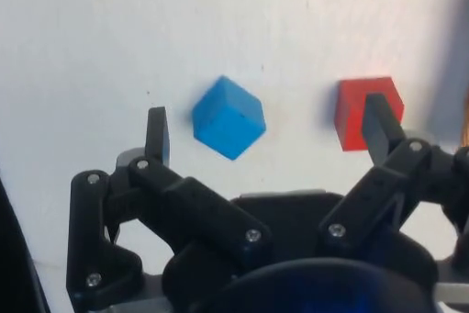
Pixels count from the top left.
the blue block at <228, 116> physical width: 7.0cm
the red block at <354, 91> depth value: 51.9cm
